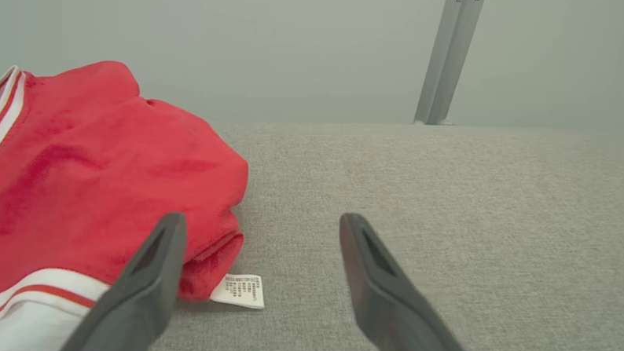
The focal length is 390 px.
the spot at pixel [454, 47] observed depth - 775 millimeters.
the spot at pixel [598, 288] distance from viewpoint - 261 millimeters.
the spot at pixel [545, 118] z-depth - 882 millimeters.
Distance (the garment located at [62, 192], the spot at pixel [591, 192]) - 414 millimeters.
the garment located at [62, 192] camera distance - 191 millimeters.
